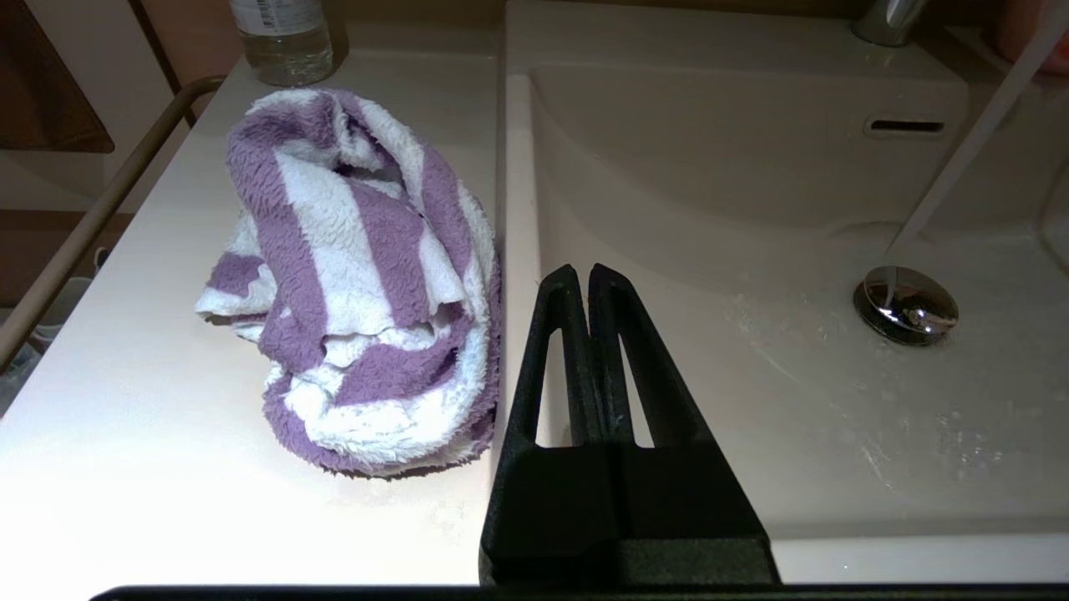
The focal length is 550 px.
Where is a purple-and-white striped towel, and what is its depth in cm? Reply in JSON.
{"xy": [358, 285], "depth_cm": 22.1}
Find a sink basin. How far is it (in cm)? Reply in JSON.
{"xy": [751, 209], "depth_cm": 41.5}
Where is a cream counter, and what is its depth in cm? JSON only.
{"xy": [124, 468], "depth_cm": 22.1}
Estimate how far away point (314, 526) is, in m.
0.211
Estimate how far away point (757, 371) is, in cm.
32.0
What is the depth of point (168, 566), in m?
0.198
